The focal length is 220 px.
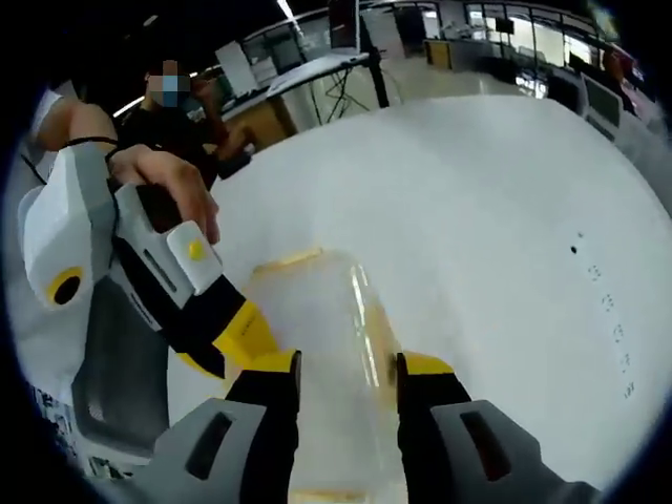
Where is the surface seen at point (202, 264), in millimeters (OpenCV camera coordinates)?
(-66, 4, 87)

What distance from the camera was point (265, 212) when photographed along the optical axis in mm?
339

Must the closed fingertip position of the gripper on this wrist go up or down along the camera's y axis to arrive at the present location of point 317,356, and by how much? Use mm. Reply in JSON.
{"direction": "down", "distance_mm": 39}

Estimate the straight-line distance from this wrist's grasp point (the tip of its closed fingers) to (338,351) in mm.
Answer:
73

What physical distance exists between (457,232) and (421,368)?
0.178 meters

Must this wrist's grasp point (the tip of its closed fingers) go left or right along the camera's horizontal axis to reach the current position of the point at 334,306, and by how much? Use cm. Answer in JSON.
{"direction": "left", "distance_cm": 2.2}

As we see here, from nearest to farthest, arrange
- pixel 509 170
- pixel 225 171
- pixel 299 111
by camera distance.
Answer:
pixel 509 170
pixel 225 171
pixel 299 111

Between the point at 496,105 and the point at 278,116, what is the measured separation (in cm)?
175.5

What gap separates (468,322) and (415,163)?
241mm

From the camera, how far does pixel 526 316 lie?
0.493ft

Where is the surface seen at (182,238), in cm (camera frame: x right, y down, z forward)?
(-7.3, -0.7, 8.0)

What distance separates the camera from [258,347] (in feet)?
0.353

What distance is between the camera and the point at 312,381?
18.0 cm

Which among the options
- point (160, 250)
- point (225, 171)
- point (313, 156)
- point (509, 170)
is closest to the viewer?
point (160, 250)

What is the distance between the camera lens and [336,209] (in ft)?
0.960

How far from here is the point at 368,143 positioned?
0.374m

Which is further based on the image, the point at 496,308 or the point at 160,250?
the point at 496,308

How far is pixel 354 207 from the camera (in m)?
0.285

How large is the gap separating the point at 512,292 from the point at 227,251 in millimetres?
379

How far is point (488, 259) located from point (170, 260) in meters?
0.252

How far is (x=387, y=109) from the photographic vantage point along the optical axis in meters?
0.456

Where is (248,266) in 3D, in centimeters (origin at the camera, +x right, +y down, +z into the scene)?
(-13.2, 1.5, 28.4)

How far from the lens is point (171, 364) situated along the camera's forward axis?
231 mm

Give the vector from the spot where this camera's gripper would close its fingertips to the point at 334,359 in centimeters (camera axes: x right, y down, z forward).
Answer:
(-2.1, 3.9, 6.0)

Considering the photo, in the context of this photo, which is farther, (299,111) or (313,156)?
(299,111)

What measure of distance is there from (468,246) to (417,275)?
0.066 m

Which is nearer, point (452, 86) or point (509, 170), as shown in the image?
point (509, 170)
